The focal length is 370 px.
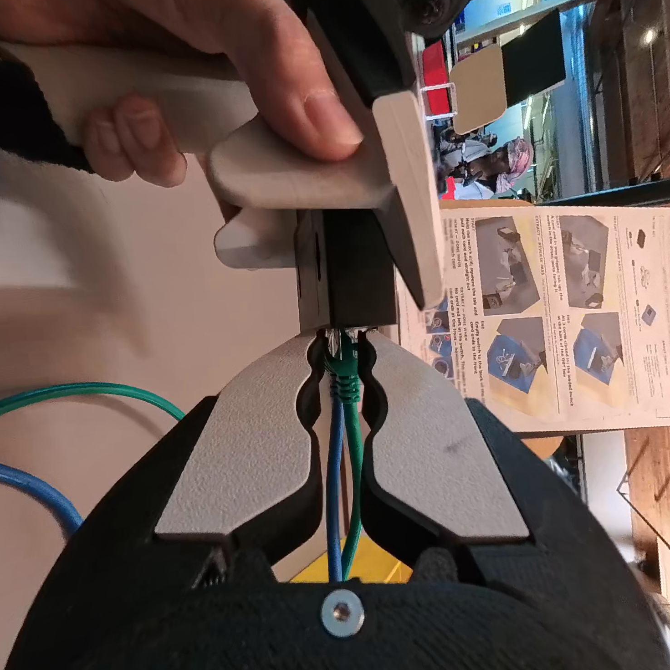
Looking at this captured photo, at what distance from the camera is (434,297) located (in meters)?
0.104

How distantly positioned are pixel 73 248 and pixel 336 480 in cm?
19.3

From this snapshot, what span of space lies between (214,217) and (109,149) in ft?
0.645

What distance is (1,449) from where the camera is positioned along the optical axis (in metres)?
0.165

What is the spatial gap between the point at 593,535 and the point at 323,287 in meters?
0.092

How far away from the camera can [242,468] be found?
2.92 inches

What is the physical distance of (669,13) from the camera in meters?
4.603

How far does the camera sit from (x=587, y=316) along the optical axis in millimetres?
484

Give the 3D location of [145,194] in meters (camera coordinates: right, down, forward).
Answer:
(-0.127, -0.094, 0.257)

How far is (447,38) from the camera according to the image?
4.756 metres

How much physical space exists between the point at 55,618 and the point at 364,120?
0.120 metres

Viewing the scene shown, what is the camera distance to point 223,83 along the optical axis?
5.20 inches

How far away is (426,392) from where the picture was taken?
9.5 cm

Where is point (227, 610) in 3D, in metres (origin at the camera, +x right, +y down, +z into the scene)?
(-0.015, 0.038, 0.048)

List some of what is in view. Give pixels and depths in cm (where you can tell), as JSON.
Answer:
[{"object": "printed instruction sheet", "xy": [566, 314], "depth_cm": 47.9}, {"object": "blue cord", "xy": [332, 464]}, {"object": "switch", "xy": [358, 271], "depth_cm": 11.7}]

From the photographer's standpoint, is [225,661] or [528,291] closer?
[225,661]

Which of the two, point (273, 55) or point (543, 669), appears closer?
point (543, 669)

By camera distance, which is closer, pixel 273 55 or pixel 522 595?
pixel 522 595
